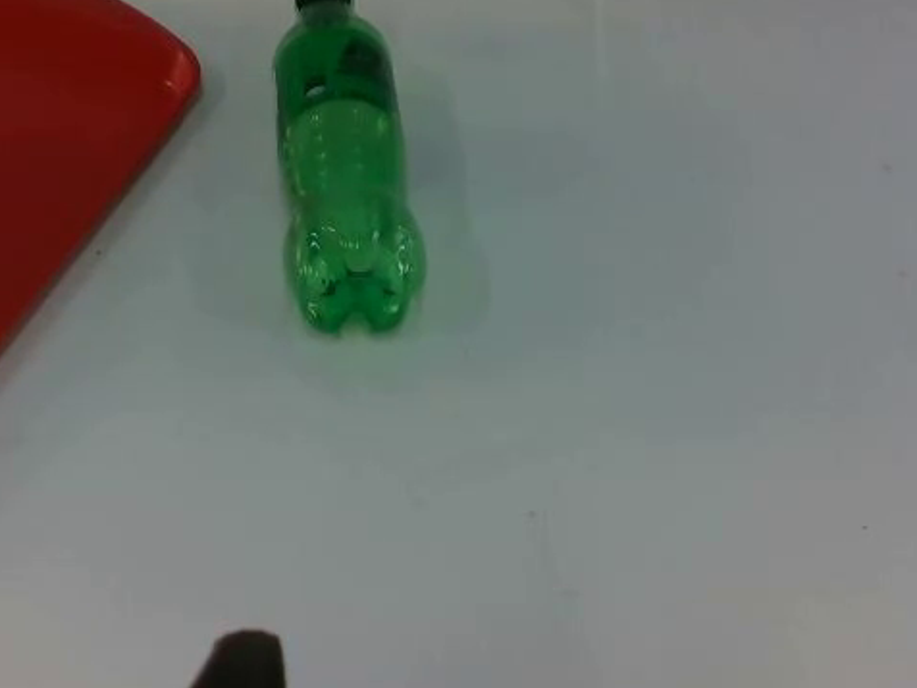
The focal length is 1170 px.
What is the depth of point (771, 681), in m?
0.401
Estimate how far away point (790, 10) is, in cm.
65.9
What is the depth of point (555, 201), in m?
0.564
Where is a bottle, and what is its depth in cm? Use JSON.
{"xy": [357, 261], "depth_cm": 47.8}
